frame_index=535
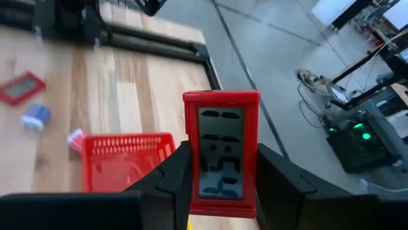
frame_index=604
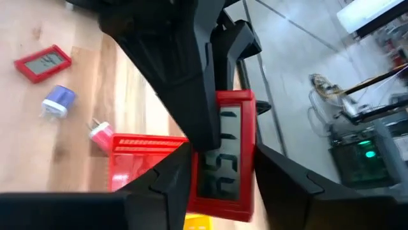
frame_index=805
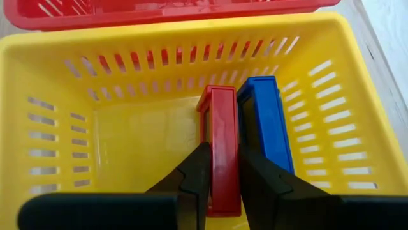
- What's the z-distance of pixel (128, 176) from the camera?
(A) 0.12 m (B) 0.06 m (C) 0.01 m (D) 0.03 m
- (A)
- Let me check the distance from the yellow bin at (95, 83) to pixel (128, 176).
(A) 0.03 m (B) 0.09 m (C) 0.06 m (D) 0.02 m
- (C)
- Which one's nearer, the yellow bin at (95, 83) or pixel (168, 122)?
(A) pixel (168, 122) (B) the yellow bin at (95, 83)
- (B)
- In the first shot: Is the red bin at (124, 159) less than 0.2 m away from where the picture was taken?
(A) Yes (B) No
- (B)
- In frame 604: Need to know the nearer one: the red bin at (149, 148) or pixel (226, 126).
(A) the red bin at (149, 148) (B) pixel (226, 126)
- (B)
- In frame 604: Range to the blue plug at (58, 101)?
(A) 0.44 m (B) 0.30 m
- (B)
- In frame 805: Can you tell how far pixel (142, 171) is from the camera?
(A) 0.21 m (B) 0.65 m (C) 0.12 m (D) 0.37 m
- (C)
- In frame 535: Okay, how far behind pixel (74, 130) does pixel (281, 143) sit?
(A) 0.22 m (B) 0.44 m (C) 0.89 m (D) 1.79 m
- (D)
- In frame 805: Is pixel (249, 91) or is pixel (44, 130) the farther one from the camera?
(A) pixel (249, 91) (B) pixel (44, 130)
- (A)
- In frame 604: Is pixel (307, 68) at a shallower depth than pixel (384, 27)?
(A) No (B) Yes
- (B)
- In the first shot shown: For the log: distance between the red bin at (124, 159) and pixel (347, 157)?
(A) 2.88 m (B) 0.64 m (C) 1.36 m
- (A)
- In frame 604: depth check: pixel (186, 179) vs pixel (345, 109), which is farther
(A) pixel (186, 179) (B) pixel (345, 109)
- (B)
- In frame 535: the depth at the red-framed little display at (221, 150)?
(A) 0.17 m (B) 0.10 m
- (B)
